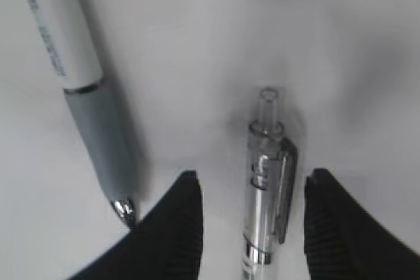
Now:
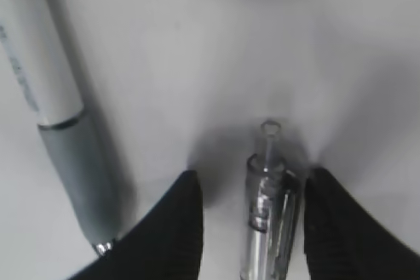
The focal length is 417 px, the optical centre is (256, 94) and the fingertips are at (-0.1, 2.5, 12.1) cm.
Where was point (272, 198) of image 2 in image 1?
[271, 158]
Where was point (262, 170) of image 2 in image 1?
[263, 132]
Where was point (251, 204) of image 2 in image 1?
[253, 164]
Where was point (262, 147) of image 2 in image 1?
[263, 112]
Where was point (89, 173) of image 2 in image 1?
[109, 135]
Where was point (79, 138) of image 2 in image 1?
[99, 103]
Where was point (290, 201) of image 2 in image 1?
[288, 164]
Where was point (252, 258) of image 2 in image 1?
[254, 215]
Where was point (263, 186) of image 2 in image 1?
[264, 146]
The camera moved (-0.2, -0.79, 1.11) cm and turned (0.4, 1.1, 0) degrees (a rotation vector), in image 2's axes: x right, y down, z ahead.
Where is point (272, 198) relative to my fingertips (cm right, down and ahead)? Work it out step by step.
In image 1: (271, 158)
Lens distortion: small
Without the rotation = (271, 158) rotated by (-0.4, -1.1, 0) degrees = (263, 161)
Parallax in y = 161 - 198 = -37 px
Pixels from centre = 161 - 94 = 67 px
Depth = (focal length × move down - pixels from centre × move ahead) / parallax = (417 × (-0.79) - 67 × 1.11) / (-37) = (-329.43 - 74.37) / (-37) = -403.8 / (-37) = 10.9 cm
Right of the camera = (x - centre x) × depth / focal length = (272 - 256) × 10.9 / 417 = 0.4 cm
Down from the camera = (y - centre y) × depth / focal length = (198 - 94) × 10.9 / 417 = 2.7 cm
Offset = (right, down, depth) - fingertips = (0.4, 2.7, 10.9) - (-0.1, 2.5, 12.1) = (0.5, 0.2, -1.2) cm
Is that point where the fingertips would close? yes
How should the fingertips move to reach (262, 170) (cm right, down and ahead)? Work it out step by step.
In image 1: (263, 132)
Lens distortion: small
Without the rotation = (263, 132) rotated by (-0.4, -1.1, 0) degrees = (255, 135)
Parallax in y = 135 - 170 = -35 px
Pixels from centre = 135 - 94 = 41 px
Depth = (focal length × move down - pixels from centre × move ahead) / parallax = (417 × (-0.79) - 41 × 1.11) / (-35) = (-329.43 - 45.51) / (-35) = -374.94 / (-35) = 10.7 cm
Right of the camera = (x - centre x) × depth / focal length = (262 - 256) × 10.7 / 417 = 0.2 cm
Down from the camera = (y - centre y) × depth / focal length = (170 - 94) × 10.7 / 417 = 2.0 cm
Offset = (right, down, depth) - fingertips = (0.2, 2.0, 10.7) - (-0.1, 2.5, 12.1) = (0.3, -0.5, -1.4) cm
Is that point where the fingertips would close? maybe
